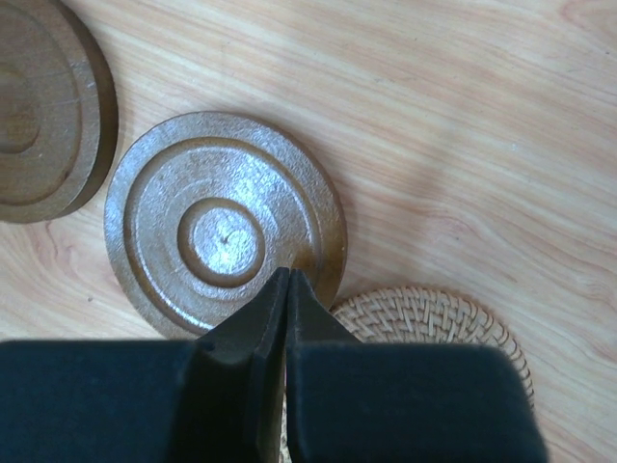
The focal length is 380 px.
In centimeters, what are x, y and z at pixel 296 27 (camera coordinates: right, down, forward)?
(-0.4, -7.8, 14.4)

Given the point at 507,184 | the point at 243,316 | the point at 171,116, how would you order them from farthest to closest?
the point at 171,116 > the point at 507,184 > the point at 243,316

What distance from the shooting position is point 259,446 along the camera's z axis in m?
0.069

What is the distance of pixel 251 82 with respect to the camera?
0.152 meters

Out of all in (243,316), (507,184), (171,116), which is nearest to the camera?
(243,316)

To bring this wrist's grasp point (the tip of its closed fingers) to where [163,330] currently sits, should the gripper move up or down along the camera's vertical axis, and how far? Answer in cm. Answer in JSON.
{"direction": "down", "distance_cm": 2.8}

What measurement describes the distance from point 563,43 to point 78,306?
24.4 centimetres

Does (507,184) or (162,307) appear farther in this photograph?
(162,307)

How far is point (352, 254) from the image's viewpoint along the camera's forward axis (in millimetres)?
158

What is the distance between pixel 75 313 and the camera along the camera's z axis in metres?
0.200

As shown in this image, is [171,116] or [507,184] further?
[171,116]

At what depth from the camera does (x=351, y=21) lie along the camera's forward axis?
0.456 ft

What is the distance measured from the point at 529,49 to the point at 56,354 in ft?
0.512

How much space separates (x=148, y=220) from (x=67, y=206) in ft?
0.143

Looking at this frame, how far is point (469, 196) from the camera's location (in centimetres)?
14.3

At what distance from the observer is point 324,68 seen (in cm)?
14.5

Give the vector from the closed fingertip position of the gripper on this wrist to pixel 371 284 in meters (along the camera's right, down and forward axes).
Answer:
(0.034, 0.004, 0.010)

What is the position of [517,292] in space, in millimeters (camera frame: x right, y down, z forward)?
(83, 25, 146)

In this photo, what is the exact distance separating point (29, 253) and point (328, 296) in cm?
16.3

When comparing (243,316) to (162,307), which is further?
(162,307)

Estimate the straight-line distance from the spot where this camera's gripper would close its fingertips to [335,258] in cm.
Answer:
2.0

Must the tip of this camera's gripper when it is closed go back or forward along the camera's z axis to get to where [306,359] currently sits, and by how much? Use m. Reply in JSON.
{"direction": "back", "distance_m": 0.117}

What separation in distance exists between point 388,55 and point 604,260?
111mm

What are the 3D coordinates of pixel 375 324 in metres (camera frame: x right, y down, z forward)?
(0.029, 0.040, 0.158)

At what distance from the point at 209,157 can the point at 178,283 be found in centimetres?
5.9

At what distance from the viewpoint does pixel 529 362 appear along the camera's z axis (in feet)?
0.495

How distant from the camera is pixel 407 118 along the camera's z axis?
0.142 metres
